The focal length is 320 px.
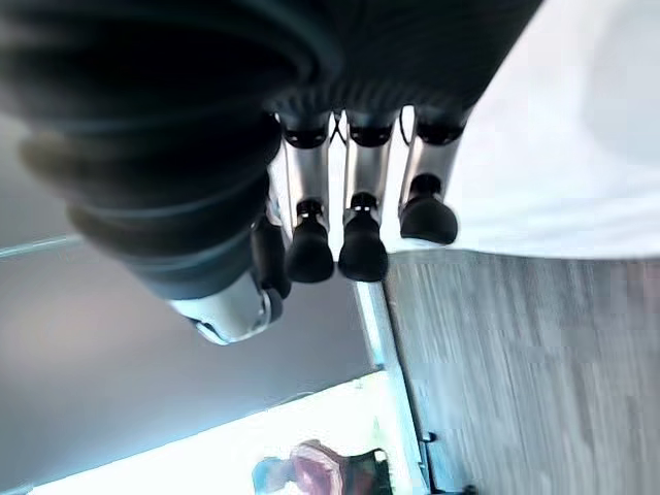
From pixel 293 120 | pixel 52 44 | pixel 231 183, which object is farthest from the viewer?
pixel 293 120

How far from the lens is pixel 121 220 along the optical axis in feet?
0.210

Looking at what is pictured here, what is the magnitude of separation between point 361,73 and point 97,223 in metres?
0.062

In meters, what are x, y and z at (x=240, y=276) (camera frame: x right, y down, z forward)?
(-0.020, 0.004, 0.090)

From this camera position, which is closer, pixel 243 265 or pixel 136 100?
pixel 136 100

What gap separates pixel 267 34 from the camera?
5.2cm

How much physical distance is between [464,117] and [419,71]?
0.141 feet

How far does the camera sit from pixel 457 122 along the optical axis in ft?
0.349

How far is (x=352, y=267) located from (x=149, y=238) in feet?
0.248

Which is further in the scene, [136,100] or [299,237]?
[299,237]

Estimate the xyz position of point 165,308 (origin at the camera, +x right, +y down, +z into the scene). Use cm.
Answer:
(-64.0, 19.6, 140.2)

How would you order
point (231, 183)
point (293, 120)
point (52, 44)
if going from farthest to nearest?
point (293, 120)
point (231, 183)
point (52, 44)

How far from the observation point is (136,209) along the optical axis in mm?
60

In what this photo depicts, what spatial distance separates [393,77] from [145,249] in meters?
0.065

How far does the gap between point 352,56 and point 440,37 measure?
1.8cm

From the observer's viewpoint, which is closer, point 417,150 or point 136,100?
point 136,100

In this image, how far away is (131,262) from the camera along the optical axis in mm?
73

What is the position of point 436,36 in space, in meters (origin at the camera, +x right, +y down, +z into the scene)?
(0.024, -0.045, 0.064)

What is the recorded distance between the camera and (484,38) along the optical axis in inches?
2.65

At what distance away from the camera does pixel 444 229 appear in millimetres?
123

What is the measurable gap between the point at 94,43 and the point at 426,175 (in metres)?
0.109

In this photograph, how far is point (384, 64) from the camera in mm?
68

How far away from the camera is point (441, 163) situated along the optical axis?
12.1 centimetres
